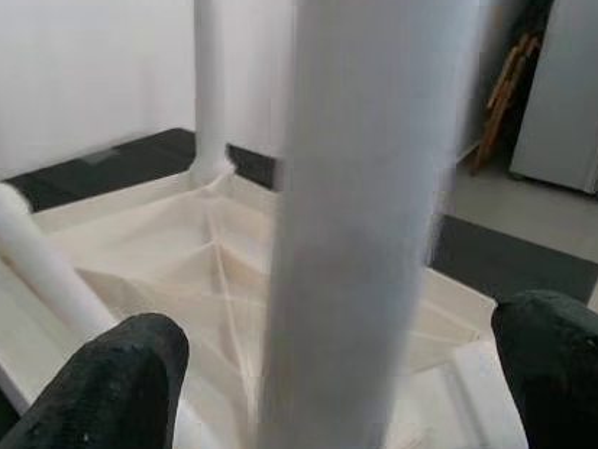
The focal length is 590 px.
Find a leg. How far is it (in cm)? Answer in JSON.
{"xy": [367, 202], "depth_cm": 9.1}
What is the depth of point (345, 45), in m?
0.089
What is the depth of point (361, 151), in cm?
8.9
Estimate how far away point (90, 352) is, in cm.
8.0
